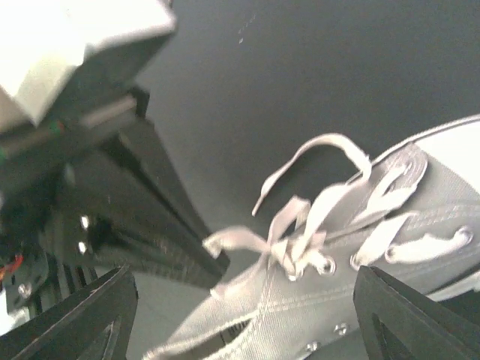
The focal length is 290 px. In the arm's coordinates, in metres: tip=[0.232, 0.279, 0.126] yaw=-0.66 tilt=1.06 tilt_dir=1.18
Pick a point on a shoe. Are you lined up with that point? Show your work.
Shoe: pixel (403, 217)
Going straight down, the gripper lands at: (303, 309)
Gap right in the image ≈ 0.056 m
Gap up in the image ≈ 0.037 m
Image right, in the arm's axes = (cos(yaw), sin(yaw)) = (cos(-0.66), sin(-0.66)) = (0.790, -0.613)
Image up, in the arm's axes = (-sin(yaw), cos(yaw)) = (0.613, 0.790)
Move = gap right × image right + gap up × image up = 0.056 × (0.790, -0.613) + 0.037 × (0.613, 0.790) = (0.067, -0.005) m
Goal = tip + move = (0.232, 0.279) + (0.067, -0.005) = (0.299, 0.274) m
Distance to move = √(0.067² + (-0.005)²) = 0.067 m
Lined up (within 0.02 m)? 0.067 ≥ 0.02, so no
